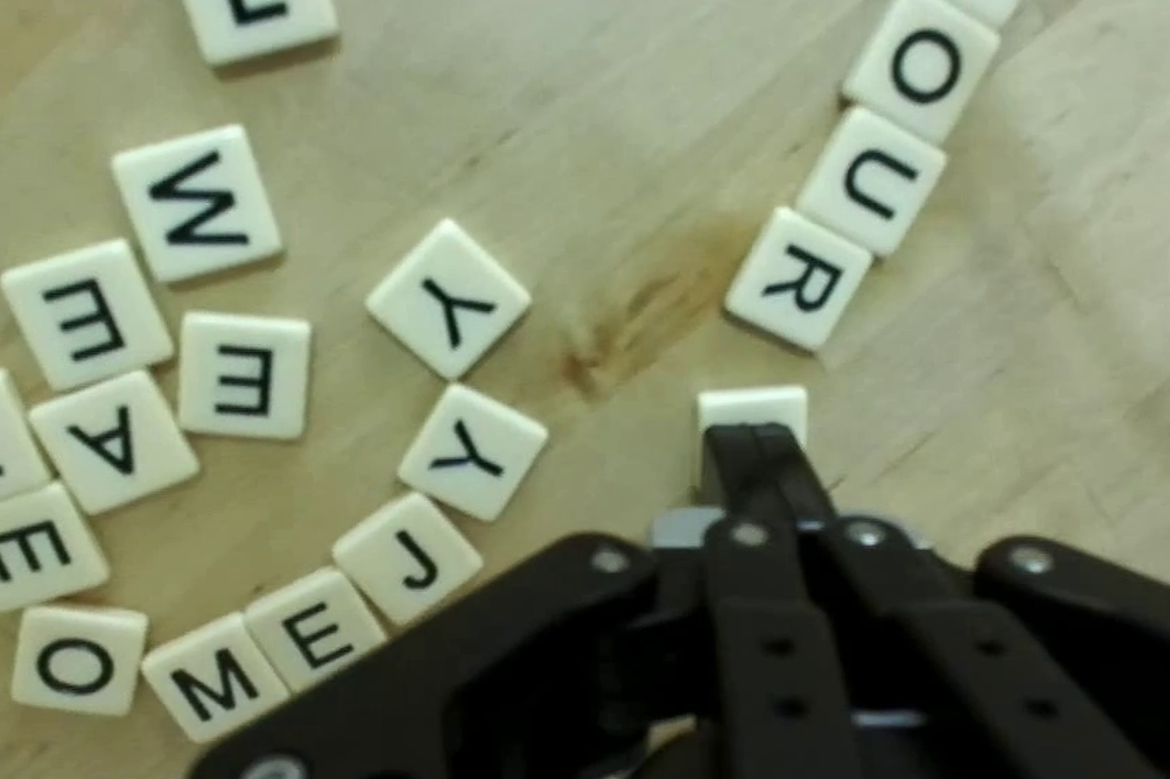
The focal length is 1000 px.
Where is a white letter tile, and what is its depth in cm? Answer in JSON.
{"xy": [109, 433], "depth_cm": 15.2}
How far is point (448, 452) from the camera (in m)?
0.162
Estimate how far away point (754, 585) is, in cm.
11.5
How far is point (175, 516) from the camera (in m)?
0.162
